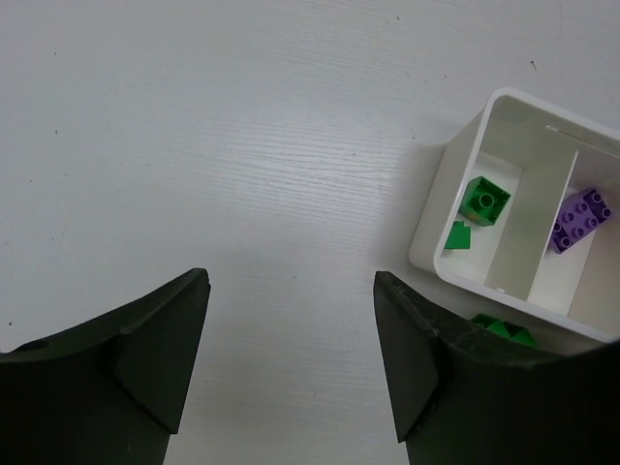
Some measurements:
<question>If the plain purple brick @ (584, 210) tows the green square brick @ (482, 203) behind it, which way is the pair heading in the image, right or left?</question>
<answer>right</answer>
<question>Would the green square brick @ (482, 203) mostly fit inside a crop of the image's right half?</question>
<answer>yes</answer>
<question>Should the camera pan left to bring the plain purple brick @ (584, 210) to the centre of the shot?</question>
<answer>no</answer>
